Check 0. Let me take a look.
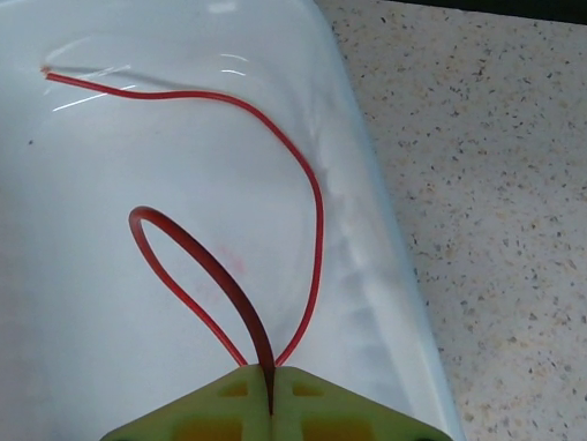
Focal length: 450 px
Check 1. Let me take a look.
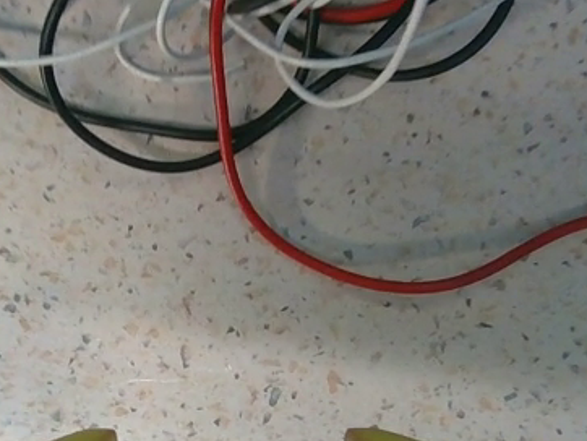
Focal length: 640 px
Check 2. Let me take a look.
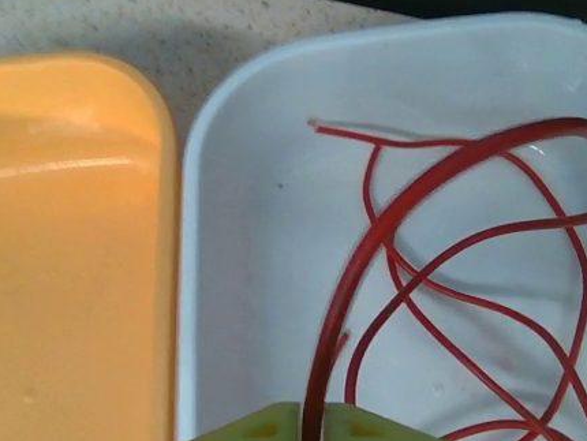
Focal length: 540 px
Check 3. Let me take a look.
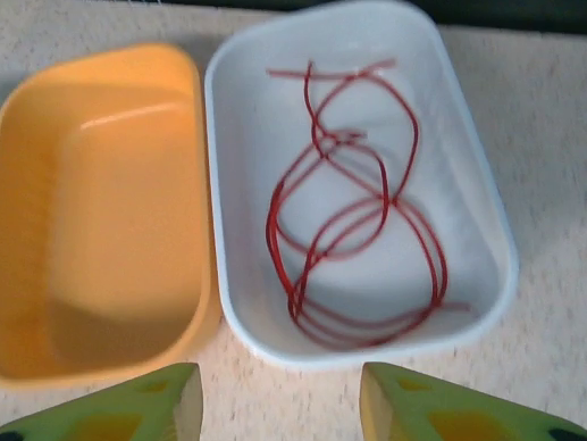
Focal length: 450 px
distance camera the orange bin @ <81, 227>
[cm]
The scene depth at the orange bin @ <81, 227> is 35.4 centimeters.
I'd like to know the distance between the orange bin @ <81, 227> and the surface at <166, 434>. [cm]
The estimated distance from the surface at <166, 434> to the orange bin @ <81, 227> is 32.5 centimeters.
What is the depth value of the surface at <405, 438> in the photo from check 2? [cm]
From the lens, the surface at <405, 438> in the photo from check 2 is about 7.5 centimeters away.
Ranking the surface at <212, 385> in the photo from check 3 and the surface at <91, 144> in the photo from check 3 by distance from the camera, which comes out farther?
As for the surface at <212, 385> in the photo from check 3 and the surface at <91, 144> in the photo from check 3, the farther away is the surface at <91, 144> in the photo from check 3.
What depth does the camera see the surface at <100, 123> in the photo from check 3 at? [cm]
The range from the camera to the surface at <100, 123> in the photo from check 3 is 38.5 centimeters.
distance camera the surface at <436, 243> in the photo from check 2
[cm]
The surface at <436, 243> in the photo from check 2 lies at roughly 22.4 centimeters from the camera.
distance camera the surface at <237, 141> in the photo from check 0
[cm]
The range from the camera to the surface at <237, 141> in the photo from check 0 is 21.8 centimeters.
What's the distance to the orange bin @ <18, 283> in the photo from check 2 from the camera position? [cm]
From where the picture was taken, the orange bin @ <18, 283> in the photo from check 2 is about 24.2 centimeters away.
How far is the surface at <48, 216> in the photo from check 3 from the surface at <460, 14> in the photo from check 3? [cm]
A string stretched from the surface at <48, 216> in the photo from check 3 to the surface at <460, 14> in the photo from check 3 would measure 38.1 centimeters.
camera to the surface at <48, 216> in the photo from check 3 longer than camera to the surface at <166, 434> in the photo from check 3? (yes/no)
yes
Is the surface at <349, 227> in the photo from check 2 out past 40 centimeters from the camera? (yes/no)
no
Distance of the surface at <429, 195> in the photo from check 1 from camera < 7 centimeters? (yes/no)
no
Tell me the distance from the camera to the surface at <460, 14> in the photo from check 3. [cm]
Relative to the camera, the surface at <460, 14> in the photo from check 3 sits at a depth of 37.6 centimeters.
